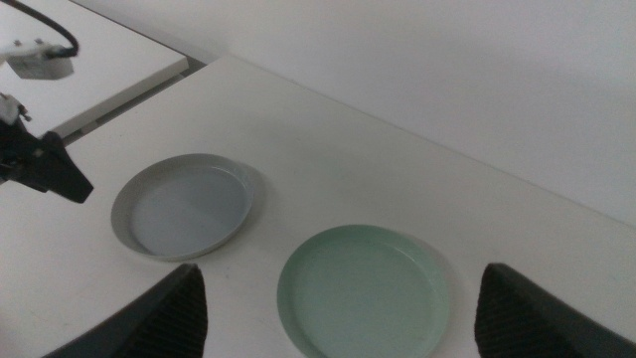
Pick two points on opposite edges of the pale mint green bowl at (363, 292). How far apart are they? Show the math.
Physical span ≈ 19.5 cm
Edges: (277, 291), (451, 291)
Span in pixels = 451 - 277 = 174 px
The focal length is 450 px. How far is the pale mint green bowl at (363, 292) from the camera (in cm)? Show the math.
Depth = focal length * physical span / span in pixels = 450 * 19.5 / 174 = 50.4 cm
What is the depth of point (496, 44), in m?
0.553
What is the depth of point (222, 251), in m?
0.565
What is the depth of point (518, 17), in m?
0.518
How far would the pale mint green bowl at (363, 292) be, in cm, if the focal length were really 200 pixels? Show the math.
Depth = focal length * physical span / span in pixels = 200 * 19.5 / 174 = 22.4 cm
